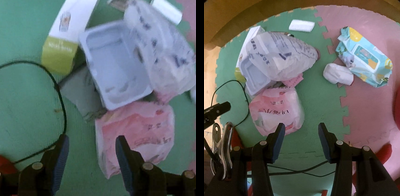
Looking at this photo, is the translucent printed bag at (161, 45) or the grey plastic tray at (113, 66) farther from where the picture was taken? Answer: grey plastic tray
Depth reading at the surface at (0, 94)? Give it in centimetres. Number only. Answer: 23.5
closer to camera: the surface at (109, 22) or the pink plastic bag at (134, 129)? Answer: pink plastic bag at (134, 129)
